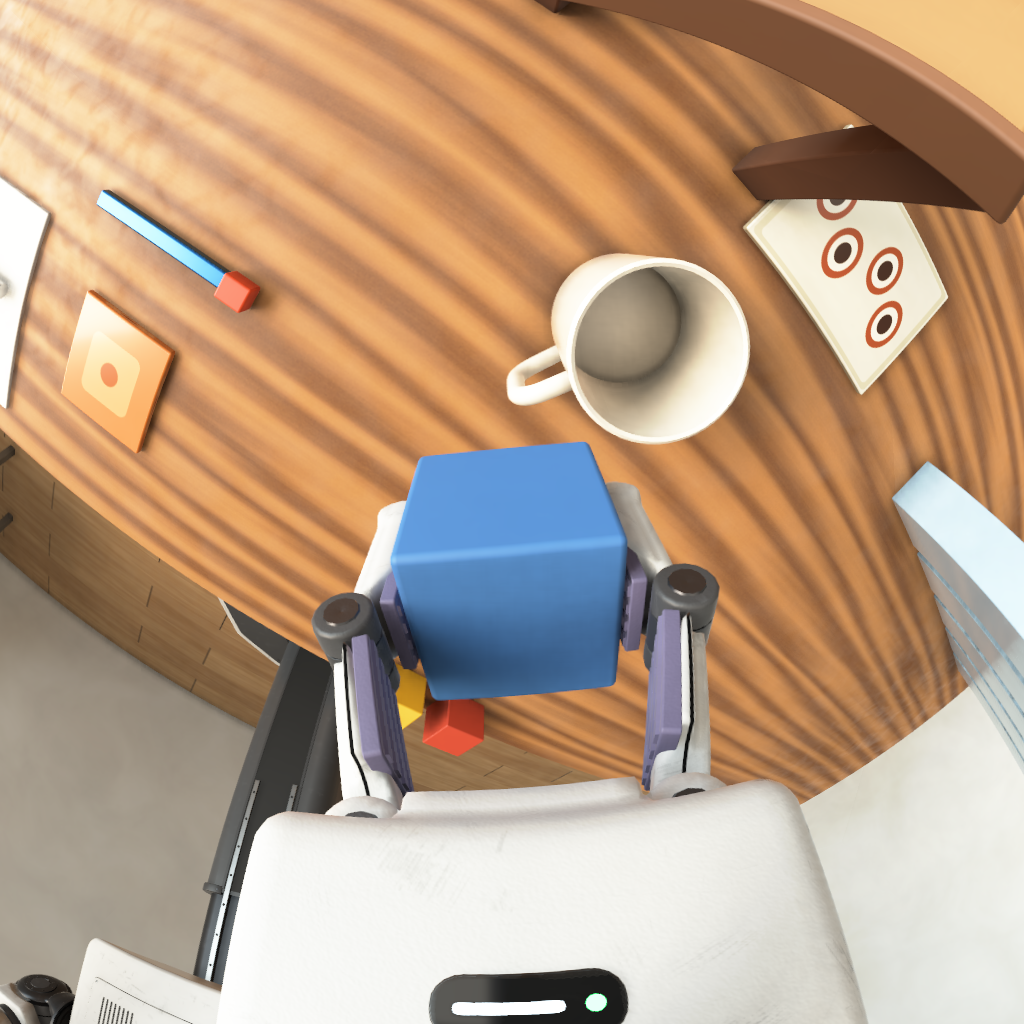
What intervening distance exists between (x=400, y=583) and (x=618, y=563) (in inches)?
1.82

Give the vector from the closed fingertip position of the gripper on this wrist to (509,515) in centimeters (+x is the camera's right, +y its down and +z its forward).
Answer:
(-0.1, -1.0, -2.8)

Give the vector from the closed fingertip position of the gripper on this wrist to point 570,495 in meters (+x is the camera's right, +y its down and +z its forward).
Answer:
(0.014, -0.015, -0.023)

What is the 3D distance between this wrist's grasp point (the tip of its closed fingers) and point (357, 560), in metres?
0.318

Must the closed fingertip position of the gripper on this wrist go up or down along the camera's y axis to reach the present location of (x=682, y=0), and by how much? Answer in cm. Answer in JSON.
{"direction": "up", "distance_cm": 15.7}

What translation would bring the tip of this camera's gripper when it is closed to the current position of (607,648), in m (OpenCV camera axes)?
(0.023, 0.022, -0.022)

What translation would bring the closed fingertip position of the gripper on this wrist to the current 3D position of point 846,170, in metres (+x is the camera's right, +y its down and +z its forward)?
(0.161, -0.175, 0.018)

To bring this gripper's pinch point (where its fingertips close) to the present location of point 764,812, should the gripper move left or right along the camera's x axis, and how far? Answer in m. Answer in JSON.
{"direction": "right", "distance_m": 0.029}

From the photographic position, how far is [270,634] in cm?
112.7

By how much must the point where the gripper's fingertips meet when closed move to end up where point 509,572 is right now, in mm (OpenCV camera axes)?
(-1, 1, -36)

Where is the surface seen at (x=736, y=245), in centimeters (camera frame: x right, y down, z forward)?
(15.8, -18.8, 28.3)

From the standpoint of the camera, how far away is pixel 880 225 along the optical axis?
0.256m

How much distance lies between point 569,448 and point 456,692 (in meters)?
0.073

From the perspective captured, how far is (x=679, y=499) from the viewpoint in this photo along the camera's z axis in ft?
1.294

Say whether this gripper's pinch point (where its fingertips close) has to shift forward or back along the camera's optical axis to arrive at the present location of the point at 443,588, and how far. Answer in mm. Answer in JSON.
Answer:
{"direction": "back", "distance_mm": 34}

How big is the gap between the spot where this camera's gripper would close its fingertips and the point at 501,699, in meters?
0.446

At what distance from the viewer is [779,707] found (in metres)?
0.583

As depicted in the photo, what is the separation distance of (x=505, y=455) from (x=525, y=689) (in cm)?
6.3

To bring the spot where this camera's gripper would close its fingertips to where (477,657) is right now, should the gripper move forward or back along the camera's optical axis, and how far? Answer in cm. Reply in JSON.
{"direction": "back", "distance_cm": 2.2}

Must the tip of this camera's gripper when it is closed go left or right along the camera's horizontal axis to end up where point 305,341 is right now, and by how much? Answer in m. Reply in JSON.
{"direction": "left", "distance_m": 0.149}
